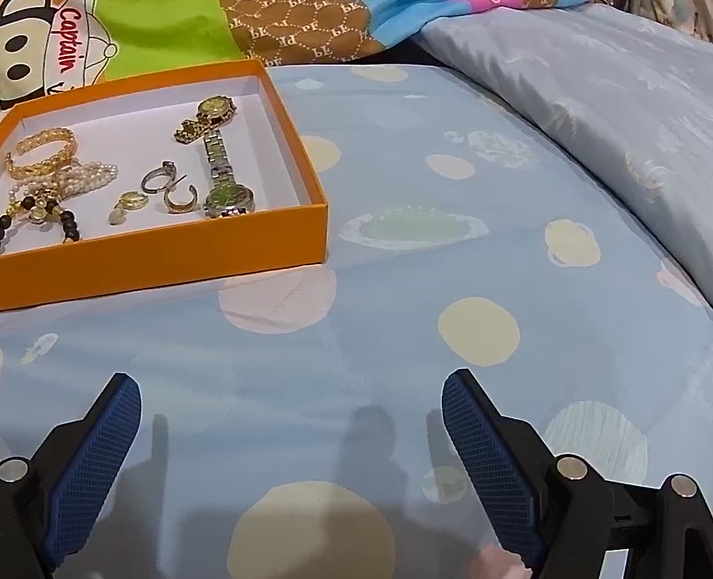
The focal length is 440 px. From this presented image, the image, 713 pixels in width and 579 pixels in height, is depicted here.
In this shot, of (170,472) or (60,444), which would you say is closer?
(60,444)

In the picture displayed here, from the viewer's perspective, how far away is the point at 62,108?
0.270m

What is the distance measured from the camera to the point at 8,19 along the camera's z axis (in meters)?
0.295

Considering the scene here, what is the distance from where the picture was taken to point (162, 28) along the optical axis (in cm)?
37.2

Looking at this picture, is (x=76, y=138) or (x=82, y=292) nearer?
(x=82, y=292)

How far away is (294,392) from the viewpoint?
151 mm

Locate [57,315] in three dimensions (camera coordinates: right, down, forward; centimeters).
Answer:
(-12.9, 1.3, 16.0)

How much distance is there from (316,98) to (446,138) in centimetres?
10.9

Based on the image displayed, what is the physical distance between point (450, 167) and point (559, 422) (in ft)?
0.554

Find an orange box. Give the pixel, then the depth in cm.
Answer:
[119, 277], 16.6 cm

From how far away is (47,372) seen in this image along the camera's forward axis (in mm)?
142

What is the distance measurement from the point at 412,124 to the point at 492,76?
0.109 meters

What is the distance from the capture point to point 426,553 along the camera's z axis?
0.381 feet

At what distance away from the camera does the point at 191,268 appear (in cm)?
17.5

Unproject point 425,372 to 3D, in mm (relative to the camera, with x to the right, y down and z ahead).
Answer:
(26, 31, 161)

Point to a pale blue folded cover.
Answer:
[680, 157]

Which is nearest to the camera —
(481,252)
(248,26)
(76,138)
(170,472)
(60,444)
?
(60,444)

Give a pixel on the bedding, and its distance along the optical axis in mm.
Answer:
(432, 299), 187 mm

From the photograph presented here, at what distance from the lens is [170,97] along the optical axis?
29.8 centimetres

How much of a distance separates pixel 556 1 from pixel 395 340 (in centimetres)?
66.8
